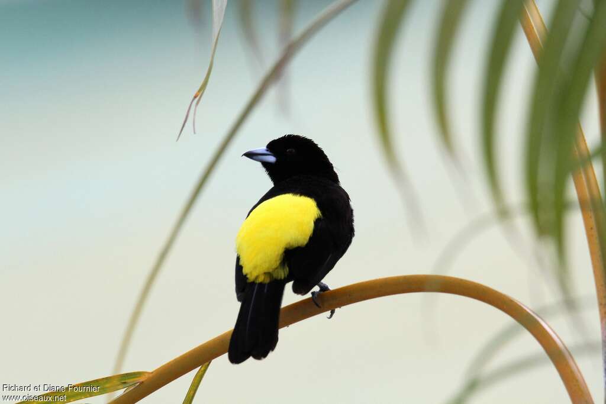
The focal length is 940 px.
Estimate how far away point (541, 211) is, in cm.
32.2
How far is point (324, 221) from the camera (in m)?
0.656
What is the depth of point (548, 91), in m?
0.322
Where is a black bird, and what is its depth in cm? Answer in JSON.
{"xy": [286, 240], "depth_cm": 63.4}
